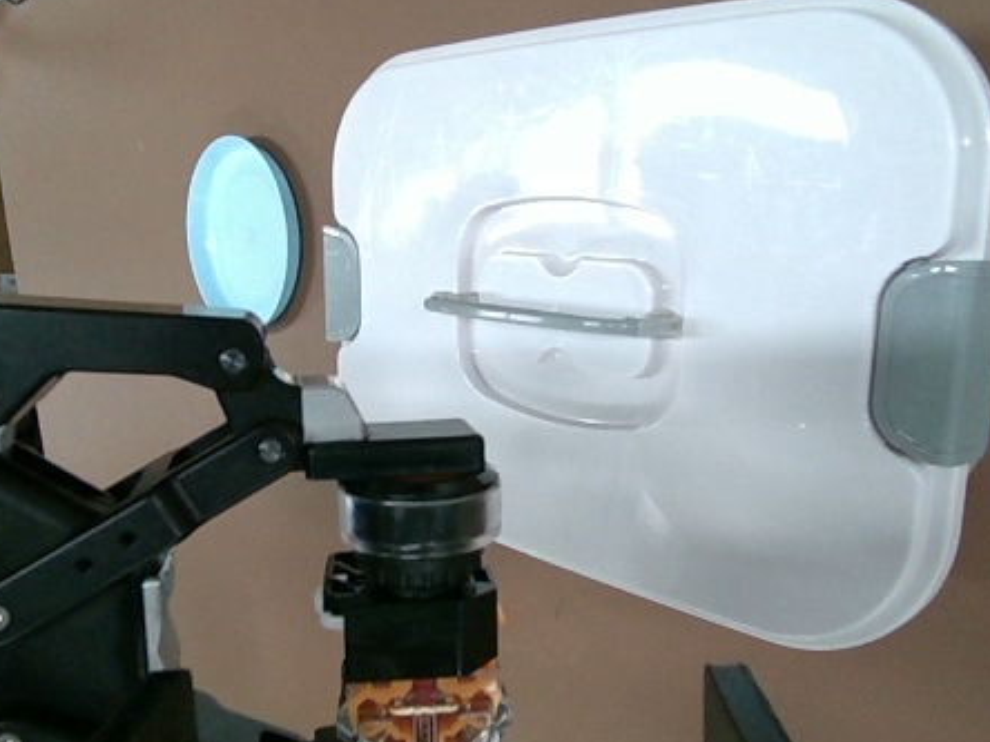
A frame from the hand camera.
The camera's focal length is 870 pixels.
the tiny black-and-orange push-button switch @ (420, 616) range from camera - 7.2 in.
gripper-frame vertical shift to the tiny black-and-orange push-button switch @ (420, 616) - Up: 0.2 in.
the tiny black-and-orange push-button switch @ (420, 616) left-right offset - Left: 0.3 in.
